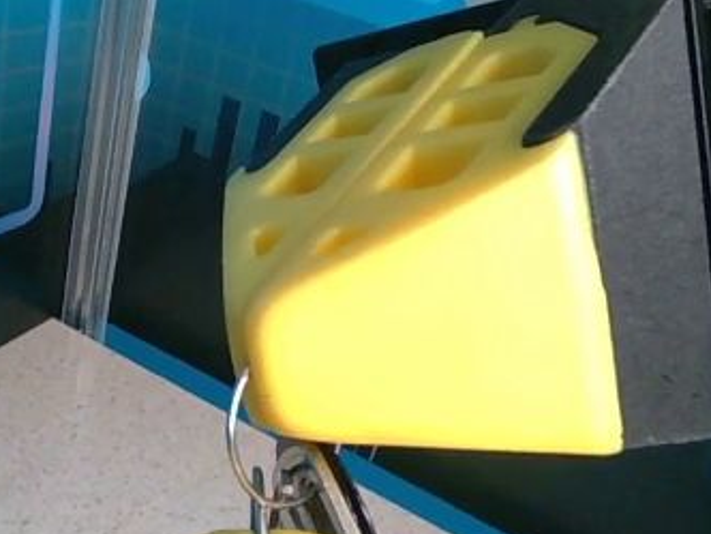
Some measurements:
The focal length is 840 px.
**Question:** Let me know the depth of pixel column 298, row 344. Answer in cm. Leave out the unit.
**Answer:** 8.2

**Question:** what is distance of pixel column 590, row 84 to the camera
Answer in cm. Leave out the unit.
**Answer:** 9.2

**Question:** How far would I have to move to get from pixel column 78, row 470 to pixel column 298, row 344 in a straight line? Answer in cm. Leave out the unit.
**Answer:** 70.3

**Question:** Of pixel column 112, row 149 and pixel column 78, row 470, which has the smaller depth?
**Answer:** pixel column 78, row 470

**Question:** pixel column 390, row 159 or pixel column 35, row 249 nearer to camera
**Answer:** pixel column 390, row 159

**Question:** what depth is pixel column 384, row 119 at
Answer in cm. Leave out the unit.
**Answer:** 10.8

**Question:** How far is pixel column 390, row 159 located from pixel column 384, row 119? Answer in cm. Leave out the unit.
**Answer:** 1.3

